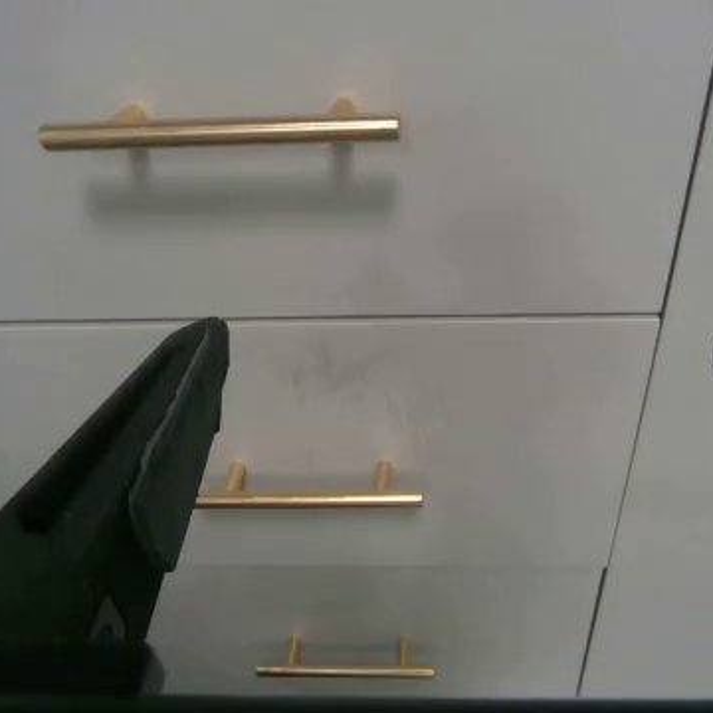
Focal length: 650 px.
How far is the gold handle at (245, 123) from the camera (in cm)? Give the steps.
Real size ≈ 15.1 cm
Opposite edges: (38, 130), (398, 119)
Size in pixels = sqrt((398 - 38)^2 + (130 - 119)^2) = 360 px
Depth = focal length * real size / size in pixels = 650 * 15.1 / 360 = 27.3 cm
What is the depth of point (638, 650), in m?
0.63
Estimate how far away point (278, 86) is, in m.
0.28
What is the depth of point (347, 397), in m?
0.40
